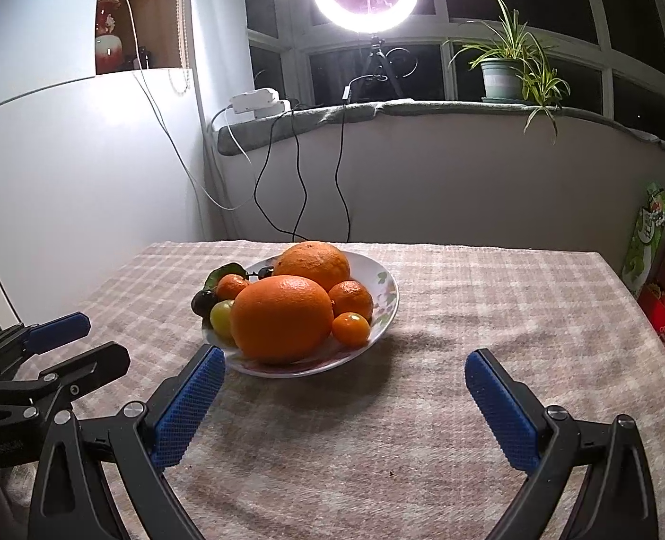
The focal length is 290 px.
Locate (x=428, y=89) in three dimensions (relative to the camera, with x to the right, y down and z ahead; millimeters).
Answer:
(441, -841, 1113)

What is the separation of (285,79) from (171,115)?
2.699ft

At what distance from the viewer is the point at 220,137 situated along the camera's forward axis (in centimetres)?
66.7

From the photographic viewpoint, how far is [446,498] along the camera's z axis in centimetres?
11.7

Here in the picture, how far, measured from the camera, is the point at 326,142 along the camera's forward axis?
606 mm

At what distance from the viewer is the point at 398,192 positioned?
628 mm

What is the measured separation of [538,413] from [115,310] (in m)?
0.463

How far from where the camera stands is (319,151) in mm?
619

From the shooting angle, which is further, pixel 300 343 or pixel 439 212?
pixel 439 212

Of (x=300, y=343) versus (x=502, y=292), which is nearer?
(x=300, y=343)

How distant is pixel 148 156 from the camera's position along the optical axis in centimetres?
52.4

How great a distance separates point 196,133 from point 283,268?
631 millimetres

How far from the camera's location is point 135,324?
0.303 m

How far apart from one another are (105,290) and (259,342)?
1.310 feet

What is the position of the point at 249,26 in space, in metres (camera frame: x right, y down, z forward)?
(-0.337, -0.949, 0.807)

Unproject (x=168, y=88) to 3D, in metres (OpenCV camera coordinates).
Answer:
(-0.407, -0.439, 0.527)

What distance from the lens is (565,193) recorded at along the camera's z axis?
1.650 feet

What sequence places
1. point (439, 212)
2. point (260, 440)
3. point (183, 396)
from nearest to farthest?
point (183, 396)
point (260, 440)
point (439, 212)

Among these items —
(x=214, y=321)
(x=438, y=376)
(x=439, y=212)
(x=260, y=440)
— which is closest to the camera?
(x=260, y=440)

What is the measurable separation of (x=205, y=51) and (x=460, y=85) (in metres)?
1.053

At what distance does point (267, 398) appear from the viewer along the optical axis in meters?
0.201

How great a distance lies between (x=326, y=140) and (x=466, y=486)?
64.2 cm

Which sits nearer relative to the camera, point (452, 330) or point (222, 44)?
point (452, 330)
